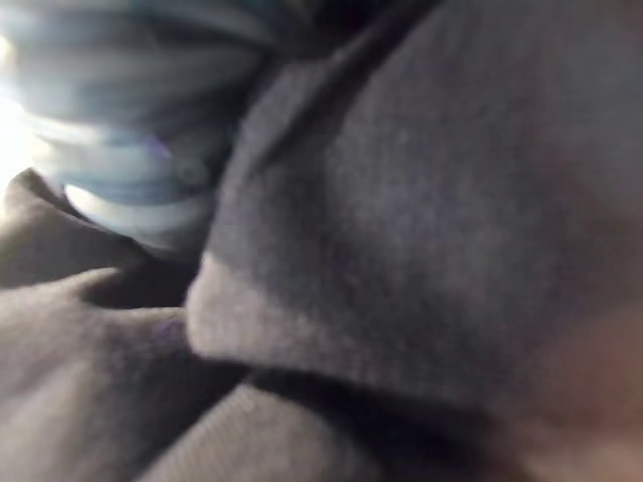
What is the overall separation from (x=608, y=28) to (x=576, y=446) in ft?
0.17

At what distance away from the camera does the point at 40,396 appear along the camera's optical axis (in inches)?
2.02

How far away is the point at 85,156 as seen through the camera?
63mm

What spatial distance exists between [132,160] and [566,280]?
2.93 inches

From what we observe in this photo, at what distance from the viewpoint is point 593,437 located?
3.9 cm

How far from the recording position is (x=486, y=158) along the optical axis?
0.139 feet

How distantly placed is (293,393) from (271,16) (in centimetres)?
5.9

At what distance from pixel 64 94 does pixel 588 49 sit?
7.7cm

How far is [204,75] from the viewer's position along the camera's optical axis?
0.174 feet

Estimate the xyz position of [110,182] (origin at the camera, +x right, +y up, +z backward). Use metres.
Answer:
(-0.041, 0.016, -0.068)

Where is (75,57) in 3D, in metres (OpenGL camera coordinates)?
(-0.035, 0.030, -0.048)

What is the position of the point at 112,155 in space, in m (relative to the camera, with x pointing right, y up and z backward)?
(-0.038, 0.020, -0.062)

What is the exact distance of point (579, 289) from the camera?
0.04 m

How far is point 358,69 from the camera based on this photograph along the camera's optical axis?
49 millimetres

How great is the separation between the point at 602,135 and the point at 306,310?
4.4 centimetres

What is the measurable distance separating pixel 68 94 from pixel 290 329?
0.175ft

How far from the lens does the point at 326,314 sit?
0.05 m

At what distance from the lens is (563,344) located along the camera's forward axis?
0.132 ft
